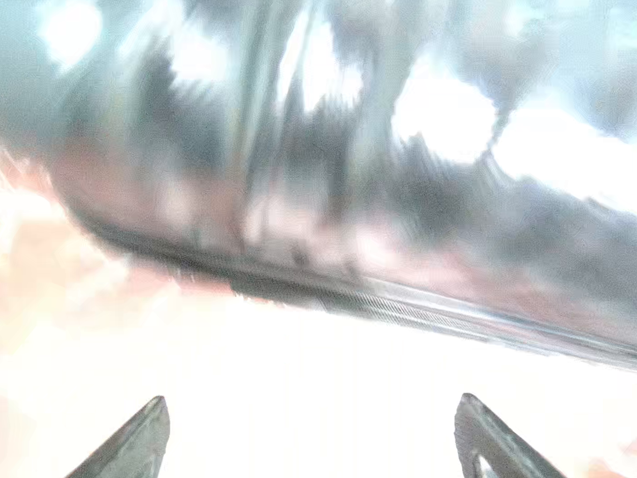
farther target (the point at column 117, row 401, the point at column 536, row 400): point at column 536, row 400
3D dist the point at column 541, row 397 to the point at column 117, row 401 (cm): 35.9
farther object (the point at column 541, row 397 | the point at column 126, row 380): point at column 541, row 397
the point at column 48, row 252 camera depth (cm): 21.1
